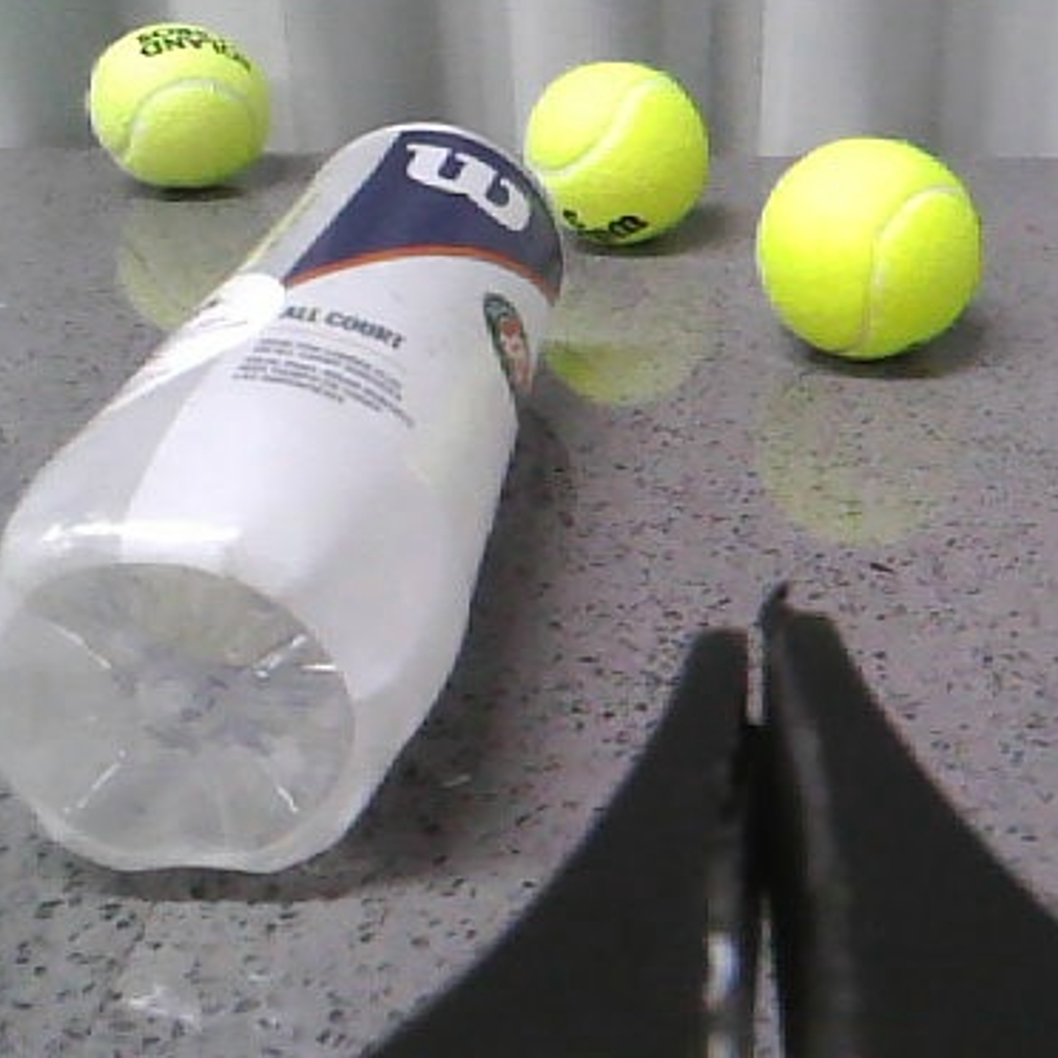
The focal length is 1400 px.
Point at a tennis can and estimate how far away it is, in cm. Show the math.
Location: (297, 493)
Endpoints: (124, 391), (468, 624)
Apparent size = √((468 - 124)² + (624 - 391)²) = 415 px
Physical size ≈ 7.1 cm
Distance from the camera = focal length × physical size / apparent size = 1400 × 7.1 / 415 = 24.0 cm
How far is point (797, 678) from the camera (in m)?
0.101
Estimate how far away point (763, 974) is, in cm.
8.9
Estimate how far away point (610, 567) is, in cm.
31.8
